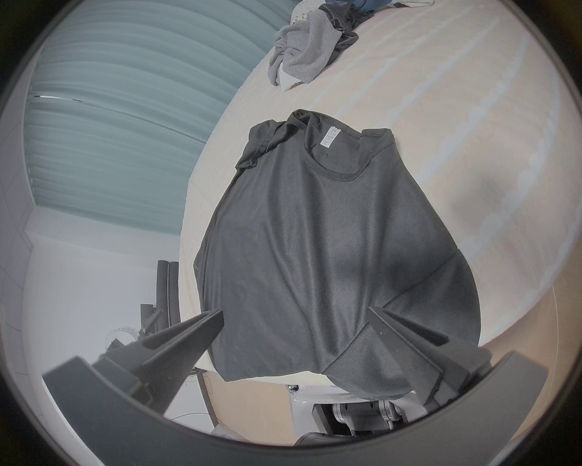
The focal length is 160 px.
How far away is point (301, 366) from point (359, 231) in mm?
181

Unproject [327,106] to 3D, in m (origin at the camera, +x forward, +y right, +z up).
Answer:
(0.210, 0.061, 0.208)

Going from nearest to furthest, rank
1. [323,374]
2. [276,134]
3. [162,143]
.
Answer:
1. [323,374]
2. [276,134]
3. [162,143]

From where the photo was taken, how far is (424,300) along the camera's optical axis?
0.10 meters

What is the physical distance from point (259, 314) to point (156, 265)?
249.9 centimetres

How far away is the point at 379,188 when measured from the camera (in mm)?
141

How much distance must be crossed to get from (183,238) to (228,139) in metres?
0.69

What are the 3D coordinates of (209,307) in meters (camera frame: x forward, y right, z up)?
(0.373, -0.220, -0.201)

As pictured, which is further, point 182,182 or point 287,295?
point 182,182

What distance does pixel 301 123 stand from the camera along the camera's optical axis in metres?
0.22

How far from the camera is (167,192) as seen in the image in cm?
161.6

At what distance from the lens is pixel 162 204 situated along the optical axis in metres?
1.72

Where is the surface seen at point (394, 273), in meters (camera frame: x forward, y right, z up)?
(0.118, 0.090, -0.034)

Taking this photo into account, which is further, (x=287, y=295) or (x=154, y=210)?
(x=154, y=210)

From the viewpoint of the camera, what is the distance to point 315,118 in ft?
0.68

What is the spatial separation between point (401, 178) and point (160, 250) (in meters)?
2.79

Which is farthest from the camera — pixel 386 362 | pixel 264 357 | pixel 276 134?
pixel 276 134

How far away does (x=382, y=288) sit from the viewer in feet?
0.40

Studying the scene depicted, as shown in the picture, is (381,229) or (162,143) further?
(162,143)

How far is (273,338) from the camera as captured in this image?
0.20 meters

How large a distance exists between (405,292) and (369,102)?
0.757 ft

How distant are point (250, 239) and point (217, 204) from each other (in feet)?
0.87

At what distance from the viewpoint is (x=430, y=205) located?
0.11 m
